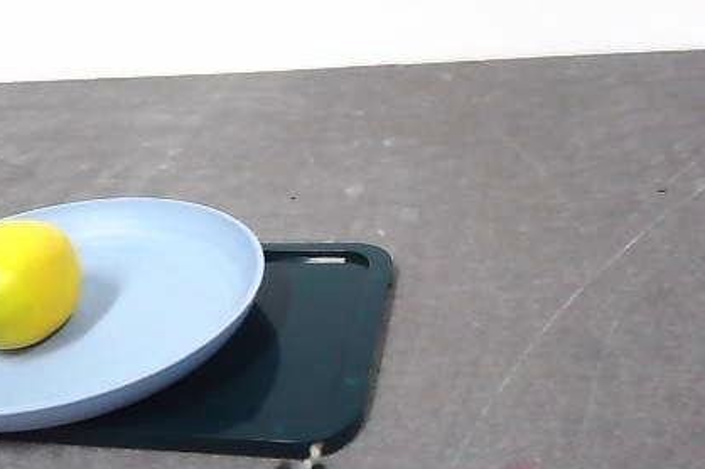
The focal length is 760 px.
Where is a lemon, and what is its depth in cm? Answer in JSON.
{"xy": [10, 285], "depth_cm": 33.5}
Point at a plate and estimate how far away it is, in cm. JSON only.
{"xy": [172, 269], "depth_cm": 40.8}
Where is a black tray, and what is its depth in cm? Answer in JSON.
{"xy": [284, 388], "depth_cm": 33.1}
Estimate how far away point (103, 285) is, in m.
0.406
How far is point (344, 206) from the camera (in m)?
0.482
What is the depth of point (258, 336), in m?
0.366
